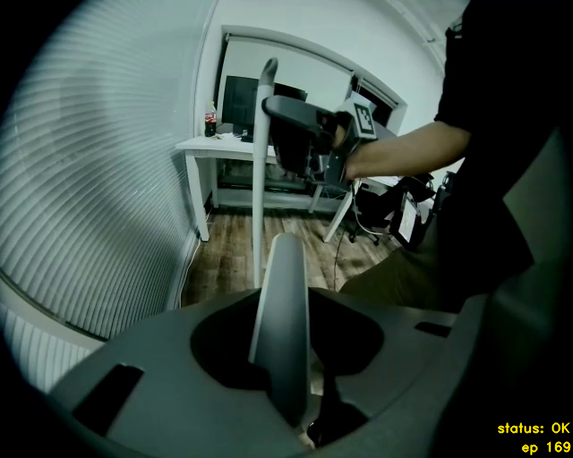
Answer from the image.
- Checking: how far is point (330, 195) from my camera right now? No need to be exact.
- ~192 cm
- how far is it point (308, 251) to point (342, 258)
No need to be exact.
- ~34 cm
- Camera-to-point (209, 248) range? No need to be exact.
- ~95 cm
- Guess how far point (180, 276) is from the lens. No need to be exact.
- ~71 cm
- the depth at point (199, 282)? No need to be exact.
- ~75 cm
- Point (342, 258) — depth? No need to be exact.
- ~117 cm
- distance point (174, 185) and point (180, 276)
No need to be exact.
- ~56 cm
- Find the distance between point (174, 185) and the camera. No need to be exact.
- ~65 cm
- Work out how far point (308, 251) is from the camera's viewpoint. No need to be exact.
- ~116 cm
